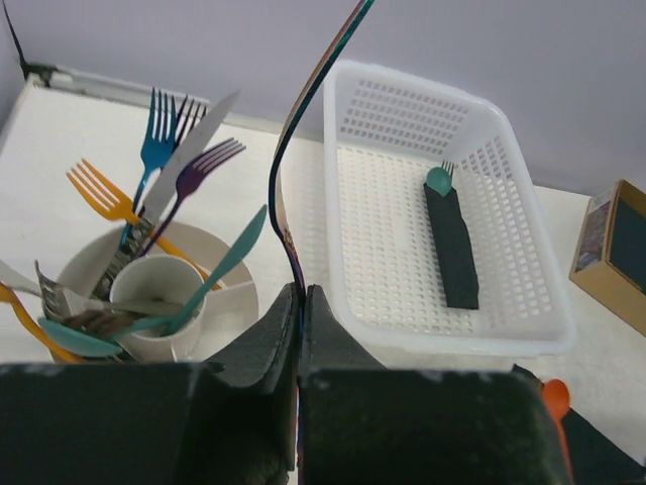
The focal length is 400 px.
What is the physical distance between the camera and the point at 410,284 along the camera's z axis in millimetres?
480

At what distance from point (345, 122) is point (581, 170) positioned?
1.415 feet

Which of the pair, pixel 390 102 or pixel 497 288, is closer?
pixel 497 288

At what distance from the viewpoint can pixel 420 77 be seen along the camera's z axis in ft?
1.649

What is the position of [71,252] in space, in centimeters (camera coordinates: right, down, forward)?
(-24.1, 0.5, 37.9)

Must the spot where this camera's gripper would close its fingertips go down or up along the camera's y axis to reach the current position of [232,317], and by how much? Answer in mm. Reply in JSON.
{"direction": "down", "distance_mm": 54}

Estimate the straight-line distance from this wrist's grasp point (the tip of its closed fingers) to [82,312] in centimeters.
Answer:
14.0

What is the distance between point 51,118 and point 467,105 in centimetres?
50.7

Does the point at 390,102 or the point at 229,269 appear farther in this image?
the point at 390,102

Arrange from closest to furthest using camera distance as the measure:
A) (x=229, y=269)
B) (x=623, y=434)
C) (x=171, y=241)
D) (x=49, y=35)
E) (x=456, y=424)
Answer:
(x=456, y=424) → (x=229, y=269) → (x=171, y=241) → (x=49, y=35) → (x=623, y=434)

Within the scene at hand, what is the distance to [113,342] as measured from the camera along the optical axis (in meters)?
0.209

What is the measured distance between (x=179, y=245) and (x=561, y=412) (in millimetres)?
467

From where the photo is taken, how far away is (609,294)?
1.841ft

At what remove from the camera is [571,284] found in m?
0.582

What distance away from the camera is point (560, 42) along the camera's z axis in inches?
18.03

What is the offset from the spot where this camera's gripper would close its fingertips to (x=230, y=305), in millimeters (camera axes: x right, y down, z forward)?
(-74, 34, 200)

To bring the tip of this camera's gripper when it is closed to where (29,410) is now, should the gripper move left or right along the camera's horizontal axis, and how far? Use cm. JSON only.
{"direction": "left", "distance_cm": 1.9}

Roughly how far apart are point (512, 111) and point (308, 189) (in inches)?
12.17

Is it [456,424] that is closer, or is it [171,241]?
[456,424]

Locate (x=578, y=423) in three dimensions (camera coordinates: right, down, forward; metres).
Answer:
(0.309, 0.212, 0.470)

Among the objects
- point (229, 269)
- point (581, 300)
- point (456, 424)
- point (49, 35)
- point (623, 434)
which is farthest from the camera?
point (581, 300)

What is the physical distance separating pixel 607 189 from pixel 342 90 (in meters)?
0.496

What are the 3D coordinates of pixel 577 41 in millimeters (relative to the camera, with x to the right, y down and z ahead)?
(299, -239, 457)

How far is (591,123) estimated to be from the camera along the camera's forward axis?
57.1cm

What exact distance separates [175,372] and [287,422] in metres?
0.044

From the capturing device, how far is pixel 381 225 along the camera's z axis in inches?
20.00

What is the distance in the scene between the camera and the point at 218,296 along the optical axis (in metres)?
0.319
